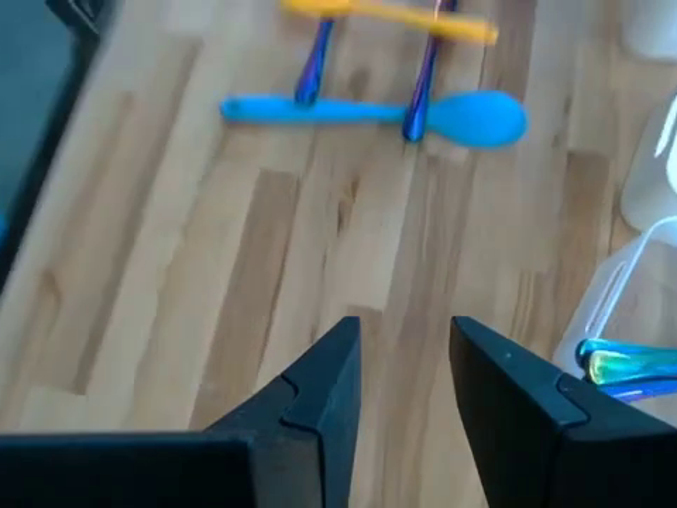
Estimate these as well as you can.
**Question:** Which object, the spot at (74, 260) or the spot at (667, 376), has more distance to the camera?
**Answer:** spot at (74, 260)

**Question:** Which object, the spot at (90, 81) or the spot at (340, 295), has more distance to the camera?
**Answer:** spot at (90, 81)

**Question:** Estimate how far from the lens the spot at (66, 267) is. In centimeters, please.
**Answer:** 40

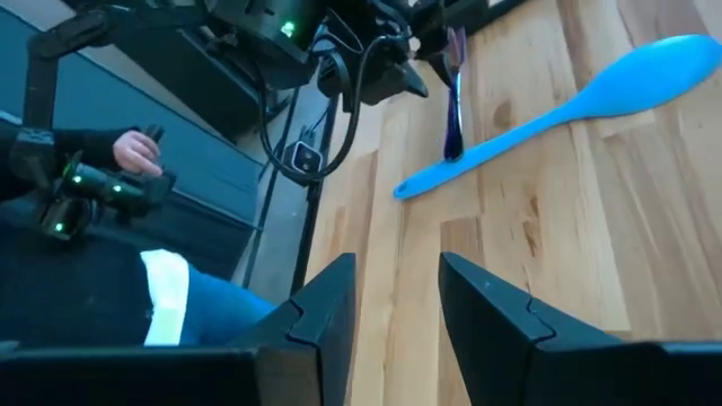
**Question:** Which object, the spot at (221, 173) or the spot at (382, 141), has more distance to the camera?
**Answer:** spot at (221, 173)

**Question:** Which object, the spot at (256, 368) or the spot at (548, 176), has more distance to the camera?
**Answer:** spot at (548, 176)

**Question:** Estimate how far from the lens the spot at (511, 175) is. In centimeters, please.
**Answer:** 32

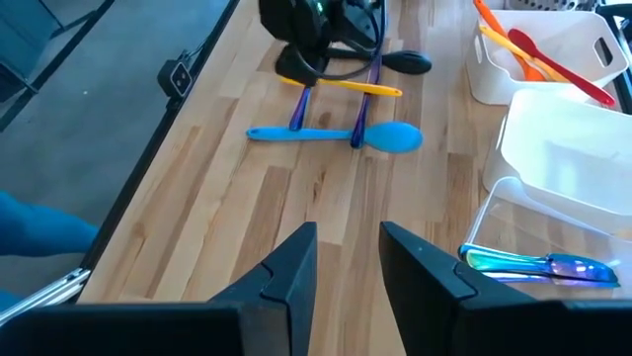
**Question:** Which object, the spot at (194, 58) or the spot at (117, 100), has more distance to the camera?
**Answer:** spot at (117, 100)

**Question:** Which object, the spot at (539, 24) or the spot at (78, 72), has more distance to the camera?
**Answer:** spot at (78, 72)

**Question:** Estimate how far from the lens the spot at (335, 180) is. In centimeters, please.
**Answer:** 47

